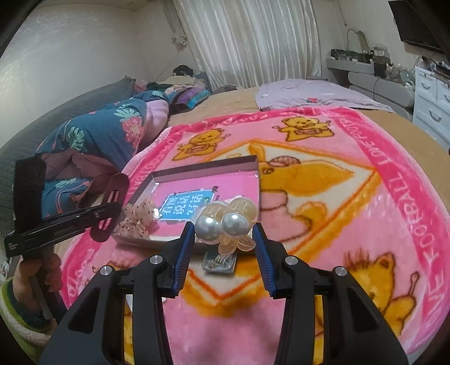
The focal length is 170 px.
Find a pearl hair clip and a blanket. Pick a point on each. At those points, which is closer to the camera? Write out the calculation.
Pearl hair clip: at (222, 223), depth ≈ 10.9 cm
Blanket: at (346, 196), depth ≈ 26.2 cm
Compare the depths: 10.9 < 26.2
Answer: pearl hair clip
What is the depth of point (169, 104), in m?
1.229
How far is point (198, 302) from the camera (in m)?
0.191
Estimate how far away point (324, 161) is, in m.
0.358
